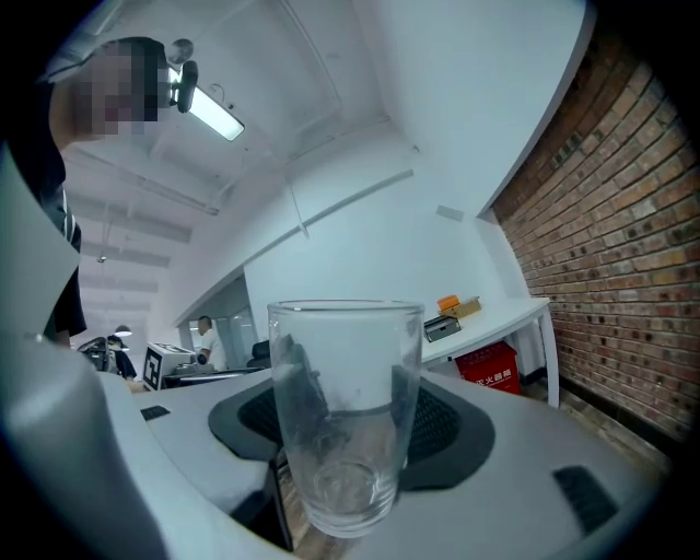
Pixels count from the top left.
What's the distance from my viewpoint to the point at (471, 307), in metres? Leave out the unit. 1.035
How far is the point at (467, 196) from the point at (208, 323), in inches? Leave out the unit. 117.6
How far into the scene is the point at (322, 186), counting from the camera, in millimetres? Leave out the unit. 1618
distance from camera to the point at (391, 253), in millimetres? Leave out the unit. 1384
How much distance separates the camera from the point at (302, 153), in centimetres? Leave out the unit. 172.3
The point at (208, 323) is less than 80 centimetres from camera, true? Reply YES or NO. NO
